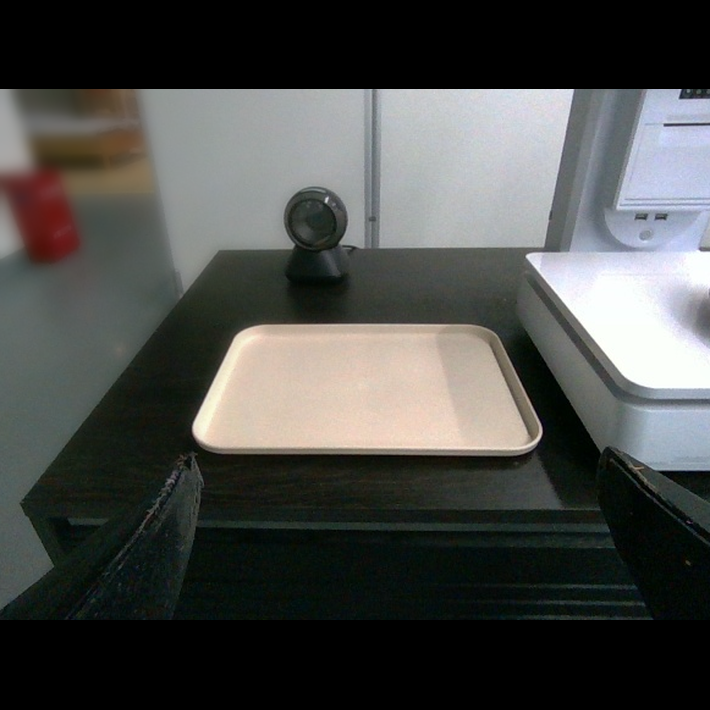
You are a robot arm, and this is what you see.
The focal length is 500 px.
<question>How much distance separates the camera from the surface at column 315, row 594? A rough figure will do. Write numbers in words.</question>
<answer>Four hundred two millimetres</answer>
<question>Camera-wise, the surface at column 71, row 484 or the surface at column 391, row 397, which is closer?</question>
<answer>The surface at column 71, row 484</answer>
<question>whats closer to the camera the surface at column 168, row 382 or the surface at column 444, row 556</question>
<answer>The surface at column 444, row 556</answer>
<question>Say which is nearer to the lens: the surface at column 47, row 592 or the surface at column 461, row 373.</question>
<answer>The surface at column 47, row 592</answer>
